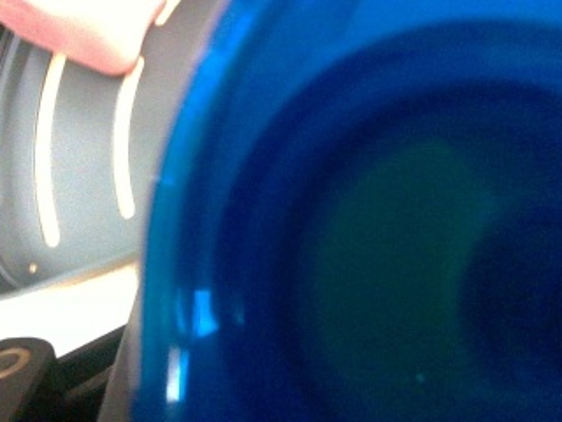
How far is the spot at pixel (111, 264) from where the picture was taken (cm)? ~19cm
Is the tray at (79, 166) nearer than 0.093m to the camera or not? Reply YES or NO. NO
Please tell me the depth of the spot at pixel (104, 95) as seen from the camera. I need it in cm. ~21cm
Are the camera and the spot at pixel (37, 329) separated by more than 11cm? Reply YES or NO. YES
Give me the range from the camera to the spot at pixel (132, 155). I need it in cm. ~20cm
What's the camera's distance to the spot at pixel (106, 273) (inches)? ~8in
